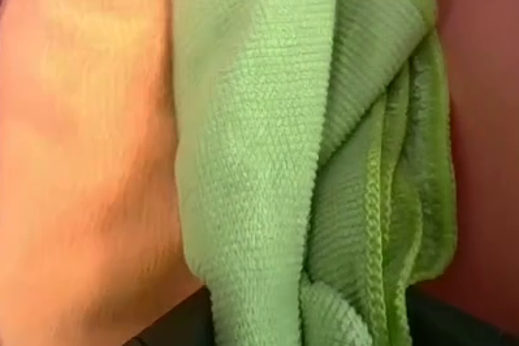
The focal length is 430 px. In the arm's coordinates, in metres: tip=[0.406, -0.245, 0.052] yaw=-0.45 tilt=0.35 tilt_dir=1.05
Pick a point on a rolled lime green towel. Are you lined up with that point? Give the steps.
Rolled lime green towel: pixel (303, 189)
Going straight down, the gripper lands at: (315, 299)
Error right in the image ~ -0.004 m
Error up in the image ~ 0.027 m
Image right, in the arm's axes = (cos(yaw), sin(yaw)) = (cos(-0.45), sin(-0.45)) = (0.900, -0.435)
Image up, in the arm's axes = (-sin(yaw), cos(yaw)) = (0.435, 0.900)
Move = error right * image right + error up * image up = -0.004 * (0.900, -0.435) + 0.027 * (0.435, 0.900) = (0.008, 0.026) m
Target = tip + move = (0.406, -0.245) + (0.008, 0.026) = (0.414, -0.219) m
Distance to move = sqrt(0.008**2 + 0.026**2) = 0.027 m
Lined up (within 0.02 m)? 0.027 >= 0.02, so no
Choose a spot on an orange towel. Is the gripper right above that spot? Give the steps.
Orange towel: pixel (69, 189)
Going straight down, the gripper lands at: (315, 299)
Error right in the image ~ -0.064 m
Error up in the image ~ 0.028 m
Image right, in the arm's axes = (cos(yaw), sin(yaw)) = (cos(-0.45), sin(-0.45)) = (0.900, -0.435)
Image up, in the arm's axes = (-sin(yaw), cos(yaw)) = (0.435, 0.900)
Move = error right * image right + error up * image up = -0.064 * (0.900, -0.435) + 0.028 * (0.435, 0.900) = (-0.045, 0.053) m
Target = tip + move = (0.406, -0.245) + (-0.045, 0.053) = (0.361, -0.192) m
Distance to move = sqrt((-0.045)**2 + 0.053**2) = 0.070 m
Lined up (within 0.02 m)? 0.070 >= 0.02, so no
